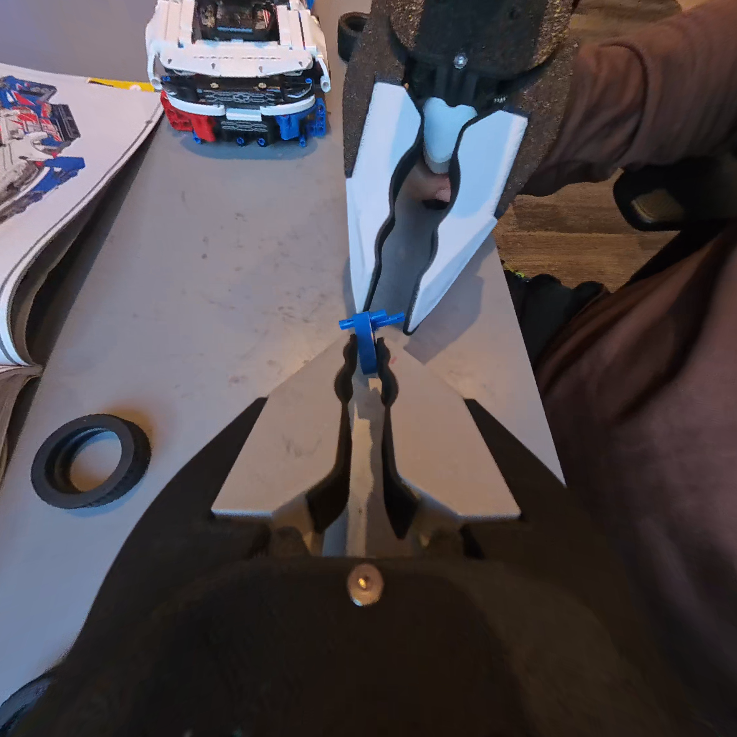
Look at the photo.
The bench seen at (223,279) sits 20.2cm from the camera.
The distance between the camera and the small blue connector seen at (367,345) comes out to 14.6cm.
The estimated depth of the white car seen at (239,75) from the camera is 21.2cm.
